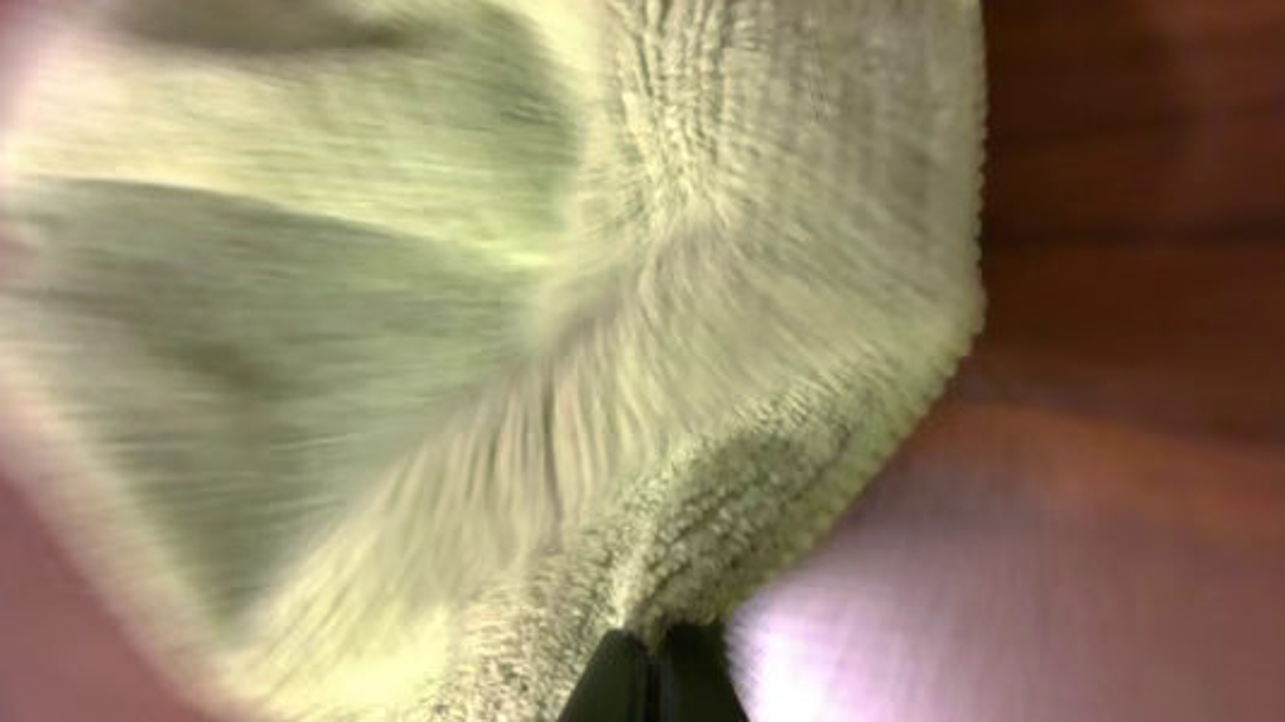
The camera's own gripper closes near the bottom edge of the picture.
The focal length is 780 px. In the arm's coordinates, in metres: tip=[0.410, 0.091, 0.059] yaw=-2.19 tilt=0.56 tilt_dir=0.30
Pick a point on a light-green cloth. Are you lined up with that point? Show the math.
Light-green cloth: pixel (453, 333)
Where the gripper would land: (801, 546)
Gap right in the picture ≈ -0.076 m
Gap up in the picture ≈ 0.041 m
Picture right, in the arm's axes = (cos(yaw), sin(yaw)) = (cos(-2.19), sin(-2.19)) = (-0.580, -0.814)
Picture up, in the arm's axes = (-sin(yaw), cos(yaw)) = (0.814, -0.580)
Move = gap right × picture right + gap up × picture up = -0.076 × (-0.580, -0.814) + 0.041 × (0.814, -0.580) = (0.077, 0.038) m
Goal = tip + move = (0.410, 0.091) + (0.077, 0.038) = (0.487, 0.129) m
Length of the move = √(0.077² + 0.038²) = 0.086 m
Lined up (within 0.02 m)? 0.086 ≥ 0.02, so no
